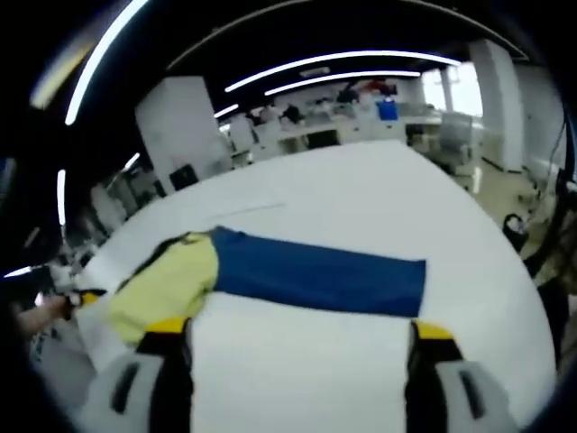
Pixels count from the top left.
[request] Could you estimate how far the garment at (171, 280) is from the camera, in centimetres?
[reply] approximately 32 centimetres
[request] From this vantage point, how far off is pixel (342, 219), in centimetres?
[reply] approximately 36 centimetres
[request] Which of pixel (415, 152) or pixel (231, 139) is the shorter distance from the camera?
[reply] pixel (415, 152)
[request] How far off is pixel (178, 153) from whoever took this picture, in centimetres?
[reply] approximately 239 centimetres
